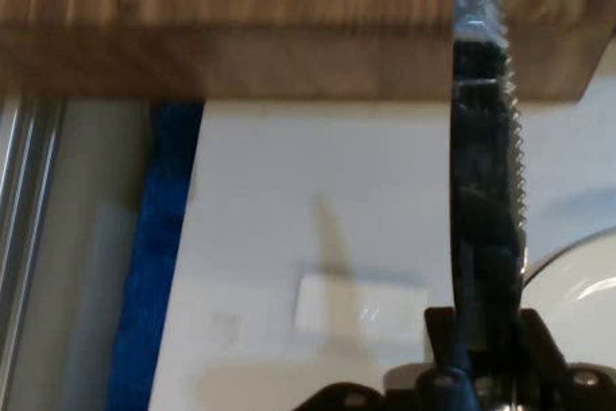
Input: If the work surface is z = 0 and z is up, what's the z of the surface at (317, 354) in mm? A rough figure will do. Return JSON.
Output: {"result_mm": 0}
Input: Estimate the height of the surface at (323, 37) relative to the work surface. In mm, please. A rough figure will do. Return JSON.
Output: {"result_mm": 117}
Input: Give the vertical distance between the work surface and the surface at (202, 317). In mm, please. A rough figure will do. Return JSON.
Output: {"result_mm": 0}
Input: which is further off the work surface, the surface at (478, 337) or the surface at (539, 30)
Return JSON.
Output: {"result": "surface at (478, 337)"}
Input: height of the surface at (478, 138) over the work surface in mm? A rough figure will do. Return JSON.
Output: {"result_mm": 298}
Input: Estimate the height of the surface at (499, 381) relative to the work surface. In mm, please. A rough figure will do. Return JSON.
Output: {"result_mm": 287}
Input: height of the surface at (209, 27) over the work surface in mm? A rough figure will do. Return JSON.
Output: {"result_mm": 129}
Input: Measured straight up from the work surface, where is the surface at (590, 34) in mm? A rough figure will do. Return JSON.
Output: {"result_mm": 127}
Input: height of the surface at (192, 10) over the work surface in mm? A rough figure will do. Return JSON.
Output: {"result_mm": 135}
